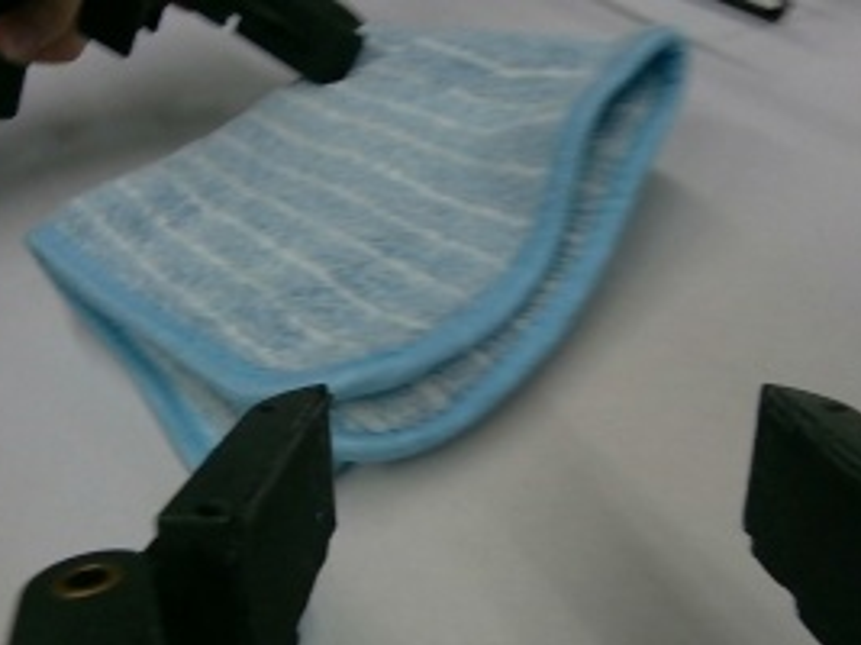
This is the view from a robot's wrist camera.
the blue towel at (359,249) span across: 6.5 inches.
depth to the blue towel at (359,249): 7.5 inches.
